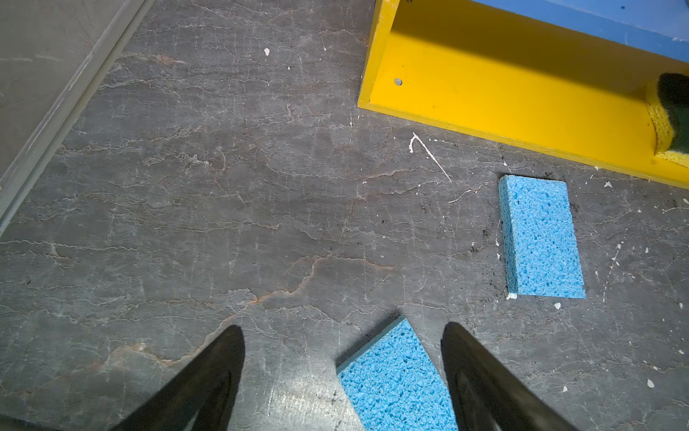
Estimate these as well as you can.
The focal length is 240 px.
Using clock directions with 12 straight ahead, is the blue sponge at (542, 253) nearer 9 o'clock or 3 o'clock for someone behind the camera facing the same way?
3 o'clock.
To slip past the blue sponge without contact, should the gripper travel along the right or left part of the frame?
Left.
